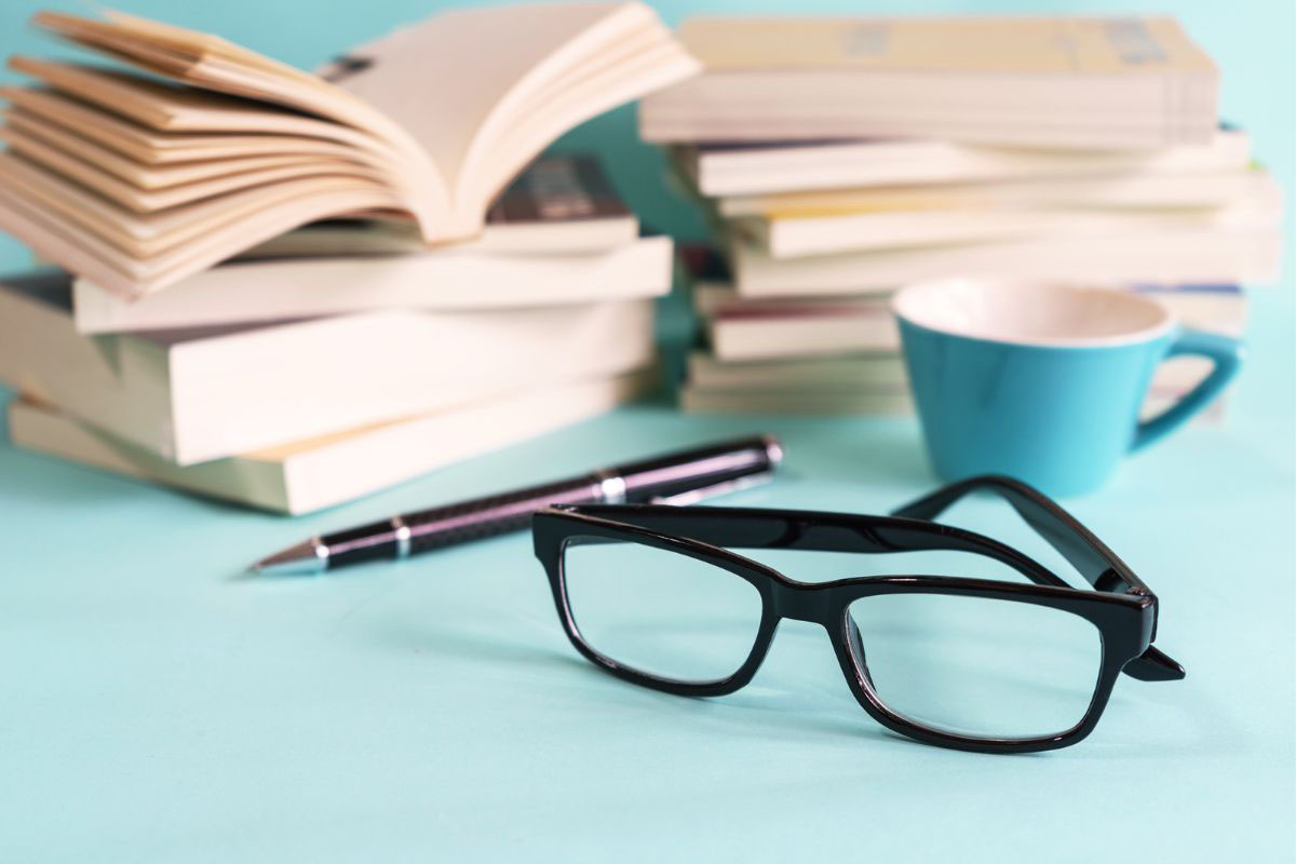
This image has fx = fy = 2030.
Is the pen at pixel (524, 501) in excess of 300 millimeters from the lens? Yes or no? yes
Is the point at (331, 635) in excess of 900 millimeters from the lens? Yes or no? no
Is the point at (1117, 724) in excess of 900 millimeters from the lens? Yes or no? no
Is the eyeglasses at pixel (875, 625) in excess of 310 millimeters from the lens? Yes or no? yes
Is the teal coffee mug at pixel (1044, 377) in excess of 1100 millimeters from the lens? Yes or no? no
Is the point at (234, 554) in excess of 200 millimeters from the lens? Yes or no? yes
